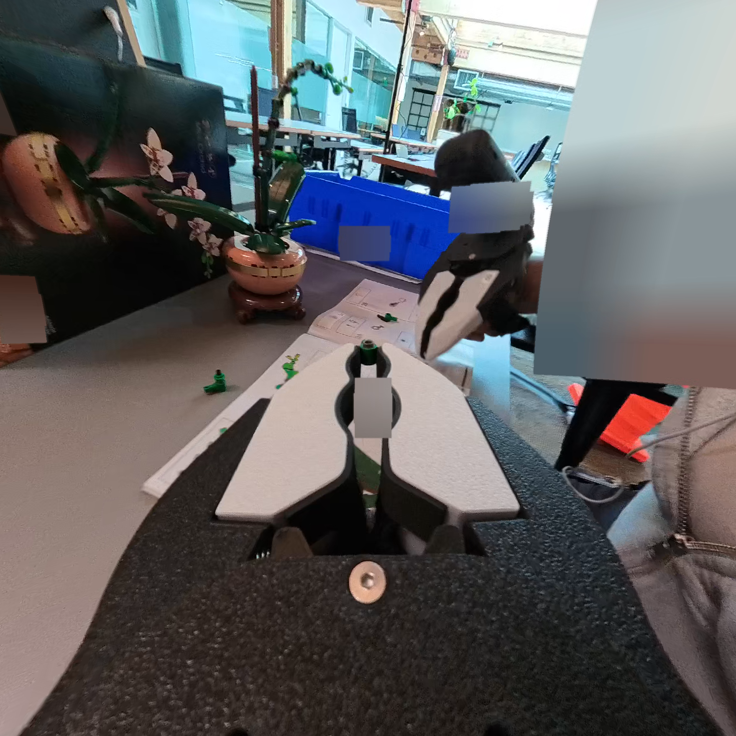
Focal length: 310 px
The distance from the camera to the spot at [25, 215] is 20.8 centimetres.
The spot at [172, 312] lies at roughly 31.7 centimetres from the camera.
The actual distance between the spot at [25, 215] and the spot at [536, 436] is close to 146.6 centimetres.
